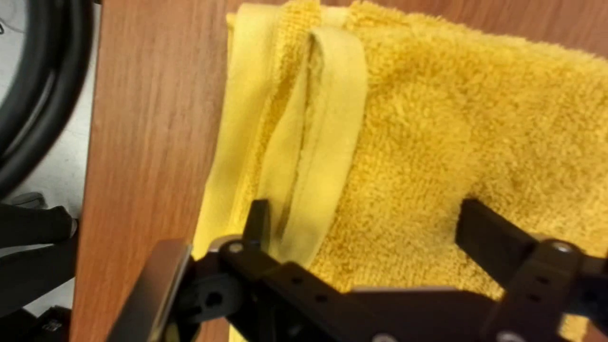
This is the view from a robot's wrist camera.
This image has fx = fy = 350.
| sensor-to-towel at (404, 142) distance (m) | 0.148 |
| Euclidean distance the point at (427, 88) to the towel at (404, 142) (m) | 0.024 |
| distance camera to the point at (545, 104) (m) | 0.143 |
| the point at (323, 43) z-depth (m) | 0.134 |
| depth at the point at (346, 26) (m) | 0.146 |
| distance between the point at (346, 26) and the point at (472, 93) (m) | 0.059 |
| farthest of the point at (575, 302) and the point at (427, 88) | point at (427, 88) |
